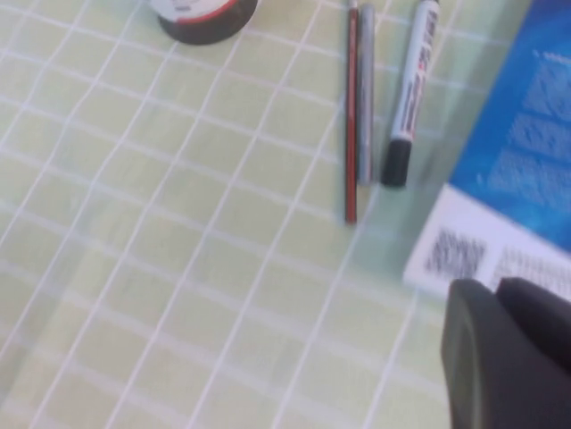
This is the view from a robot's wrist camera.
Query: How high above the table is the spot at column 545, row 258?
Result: 3.1cm
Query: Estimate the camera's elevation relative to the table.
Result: 33.5cm
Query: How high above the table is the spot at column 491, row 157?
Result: 3.2cm
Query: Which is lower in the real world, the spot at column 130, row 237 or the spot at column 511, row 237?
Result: the spot at column 130, row 237
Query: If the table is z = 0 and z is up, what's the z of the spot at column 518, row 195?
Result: 3.2cm
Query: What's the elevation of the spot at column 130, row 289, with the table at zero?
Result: 0.0cm
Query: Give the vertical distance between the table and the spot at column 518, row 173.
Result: 3.2cm
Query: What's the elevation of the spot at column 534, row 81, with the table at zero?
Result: 3.2cm
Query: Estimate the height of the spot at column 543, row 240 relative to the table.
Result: 3.1cm
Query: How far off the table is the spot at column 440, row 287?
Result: 3.0cm
